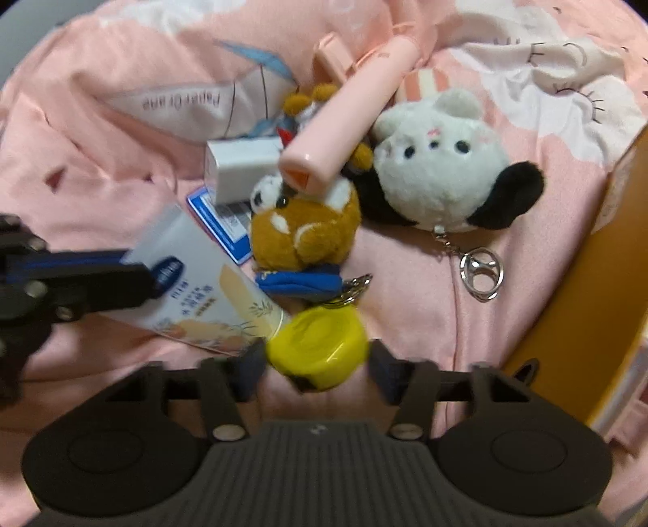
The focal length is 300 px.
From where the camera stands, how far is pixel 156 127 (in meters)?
0.146

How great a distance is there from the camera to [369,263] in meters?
0.179

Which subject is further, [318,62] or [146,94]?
[318,62]

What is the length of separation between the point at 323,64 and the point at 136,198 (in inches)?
5.59

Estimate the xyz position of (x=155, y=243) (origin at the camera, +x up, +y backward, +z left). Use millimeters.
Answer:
(11, -104, 63)

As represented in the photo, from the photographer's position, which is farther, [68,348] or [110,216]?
[110,216]

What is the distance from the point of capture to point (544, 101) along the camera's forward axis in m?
0.163

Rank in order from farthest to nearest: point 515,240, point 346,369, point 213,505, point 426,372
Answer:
point 515,240 > point 346,369 > point 426,372 > point 213,505

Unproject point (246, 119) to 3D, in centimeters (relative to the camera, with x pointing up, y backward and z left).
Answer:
(9.7, -17.0, 4.6)

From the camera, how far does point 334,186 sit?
148 mm

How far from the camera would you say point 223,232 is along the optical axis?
7.70 inches

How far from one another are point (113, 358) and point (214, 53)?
17.3cm

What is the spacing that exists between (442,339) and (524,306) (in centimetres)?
5.7

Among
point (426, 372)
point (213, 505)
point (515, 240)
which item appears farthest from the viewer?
point (515, 240)

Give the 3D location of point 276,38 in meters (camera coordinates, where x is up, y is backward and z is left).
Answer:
(0.143, -0.144, 0.026)

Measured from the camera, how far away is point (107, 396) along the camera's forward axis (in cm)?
6.0

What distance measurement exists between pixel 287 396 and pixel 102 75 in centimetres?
21.7

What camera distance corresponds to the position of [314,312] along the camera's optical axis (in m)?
0.161

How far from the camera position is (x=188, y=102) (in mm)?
144

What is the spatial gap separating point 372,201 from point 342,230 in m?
0.031

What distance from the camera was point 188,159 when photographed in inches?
6.93

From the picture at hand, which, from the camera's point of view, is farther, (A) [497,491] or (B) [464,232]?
(B) [464,232]

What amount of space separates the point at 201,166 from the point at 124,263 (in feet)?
0.374
